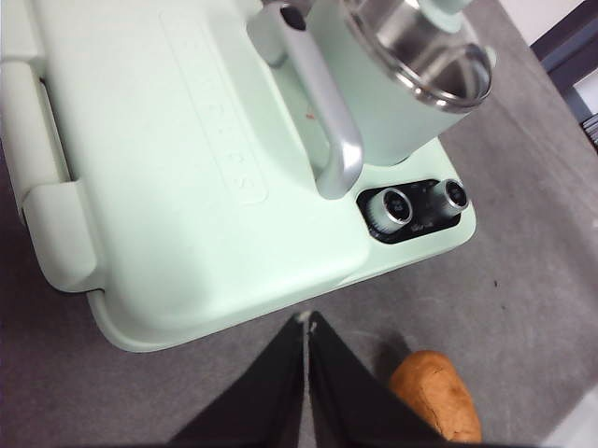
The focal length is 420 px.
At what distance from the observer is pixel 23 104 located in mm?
222

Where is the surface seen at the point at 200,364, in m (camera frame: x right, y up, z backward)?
(-0.070, -0.093, -0.283)

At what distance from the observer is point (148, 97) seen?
24.4 centimetres

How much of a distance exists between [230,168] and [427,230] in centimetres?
19.8

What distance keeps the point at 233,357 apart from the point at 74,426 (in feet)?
0.329

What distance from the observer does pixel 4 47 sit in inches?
8.86

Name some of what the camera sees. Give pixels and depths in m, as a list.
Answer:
- pale cover [168, 168]: 0.231 m
- steel handle [322, 111]: 0.263 m

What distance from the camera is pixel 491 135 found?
635 mm

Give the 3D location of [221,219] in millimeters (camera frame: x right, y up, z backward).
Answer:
(-46, 3, -233)

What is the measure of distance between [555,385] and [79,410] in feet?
1.512

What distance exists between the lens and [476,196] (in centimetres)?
54.1

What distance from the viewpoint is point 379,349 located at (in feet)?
1.193

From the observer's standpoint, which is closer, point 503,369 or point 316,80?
point 316,80

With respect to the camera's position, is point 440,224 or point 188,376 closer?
point 188,376

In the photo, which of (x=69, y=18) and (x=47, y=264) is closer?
(x=47, y=264)

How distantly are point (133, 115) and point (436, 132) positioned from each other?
23.1cm

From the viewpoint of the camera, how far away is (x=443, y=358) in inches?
13.42

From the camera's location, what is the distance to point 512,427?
405 millimetres
